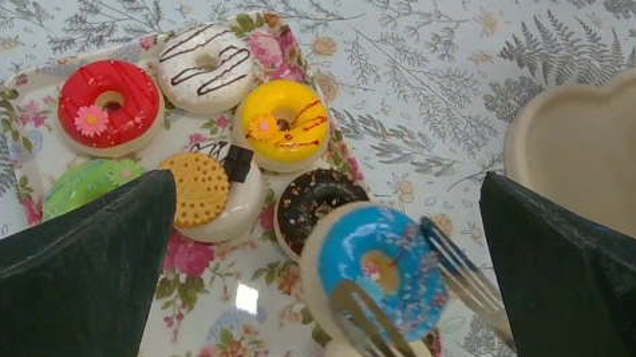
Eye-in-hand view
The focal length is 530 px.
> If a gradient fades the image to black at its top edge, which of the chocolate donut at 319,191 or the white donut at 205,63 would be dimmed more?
The white donut.
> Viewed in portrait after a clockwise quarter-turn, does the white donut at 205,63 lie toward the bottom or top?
Top.
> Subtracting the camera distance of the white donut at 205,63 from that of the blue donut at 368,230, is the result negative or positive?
Negative.
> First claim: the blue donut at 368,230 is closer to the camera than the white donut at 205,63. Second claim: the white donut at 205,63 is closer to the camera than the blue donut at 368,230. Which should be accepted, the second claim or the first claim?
The first claim.
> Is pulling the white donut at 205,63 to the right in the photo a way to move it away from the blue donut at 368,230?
No.
